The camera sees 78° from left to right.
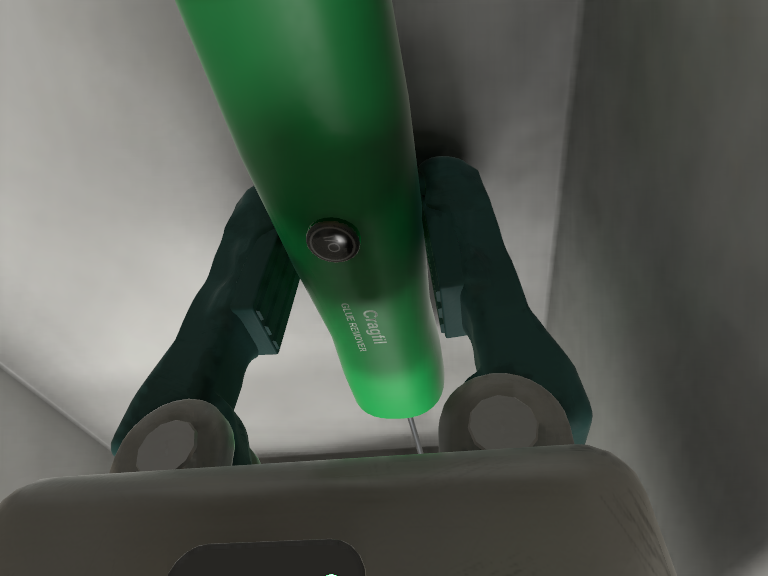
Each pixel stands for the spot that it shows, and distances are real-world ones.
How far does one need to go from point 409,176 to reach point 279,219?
2.7cm

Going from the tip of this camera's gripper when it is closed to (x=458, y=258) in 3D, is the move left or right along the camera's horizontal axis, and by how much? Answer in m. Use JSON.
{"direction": "right", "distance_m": 0.020}

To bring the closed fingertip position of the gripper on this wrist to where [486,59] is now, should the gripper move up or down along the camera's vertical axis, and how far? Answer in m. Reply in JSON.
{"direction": "up", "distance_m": 0.030}

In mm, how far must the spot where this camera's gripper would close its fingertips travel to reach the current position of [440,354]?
51

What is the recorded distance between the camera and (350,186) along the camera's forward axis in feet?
0.271

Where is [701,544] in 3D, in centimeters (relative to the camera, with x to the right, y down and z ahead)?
(4.8, 3.9, 7.1)

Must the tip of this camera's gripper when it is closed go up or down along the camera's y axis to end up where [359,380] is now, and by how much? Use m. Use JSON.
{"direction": "down", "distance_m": 0.047}

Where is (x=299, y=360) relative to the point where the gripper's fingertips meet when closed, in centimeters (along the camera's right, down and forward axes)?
(-2.7, 4.9, 6.3)

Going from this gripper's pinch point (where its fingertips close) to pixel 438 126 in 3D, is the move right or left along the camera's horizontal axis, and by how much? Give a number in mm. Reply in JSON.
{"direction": "right", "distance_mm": 19}

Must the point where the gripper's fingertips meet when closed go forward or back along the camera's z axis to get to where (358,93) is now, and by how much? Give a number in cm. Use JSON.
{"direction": "back", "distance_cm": 4.9}

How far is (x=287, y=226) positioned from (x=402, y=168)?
0.082ft

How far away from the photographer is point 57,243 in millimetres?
142

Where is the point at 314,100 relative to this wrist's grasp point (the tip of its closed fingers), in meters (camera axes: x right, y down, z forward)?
(-0.005, -0.008, -0.050)

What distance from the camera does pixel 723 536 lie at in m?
0.065

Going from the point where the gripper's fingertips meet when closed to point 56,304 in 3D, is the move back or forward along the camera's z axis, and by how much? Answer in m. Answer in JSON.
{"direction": "forward", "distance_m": 0.041}

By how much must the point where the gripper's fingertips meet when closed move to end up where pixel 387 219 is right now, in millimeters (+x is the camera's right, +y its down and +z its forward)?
(7, 7, -31)

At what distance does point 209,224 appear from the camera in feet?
0.447

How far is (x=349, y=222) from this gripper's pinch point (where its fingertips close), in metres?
0.034

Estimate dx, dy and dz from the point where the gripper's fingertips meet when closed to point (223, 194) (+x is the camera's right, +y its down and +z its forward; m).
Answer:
(-0.038, -0.005, 0.008)

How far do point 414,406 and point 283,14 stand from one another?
0.109 m
